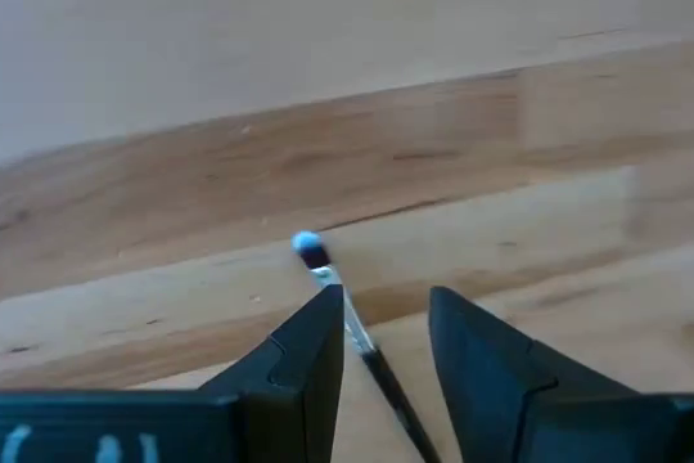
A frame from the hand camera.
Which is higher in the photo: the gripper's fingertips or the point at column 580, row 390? The gripper's fingertips
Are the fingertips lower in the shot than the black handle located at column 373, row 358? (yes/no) No
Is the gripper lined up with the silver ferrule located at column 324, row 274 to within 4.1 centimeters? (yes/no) Yes
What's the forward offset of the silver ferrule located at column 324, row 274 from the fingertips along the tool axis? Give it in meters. Approx. 0.042 meters
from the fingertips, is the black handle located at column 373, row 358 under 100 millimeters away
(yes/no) Yes
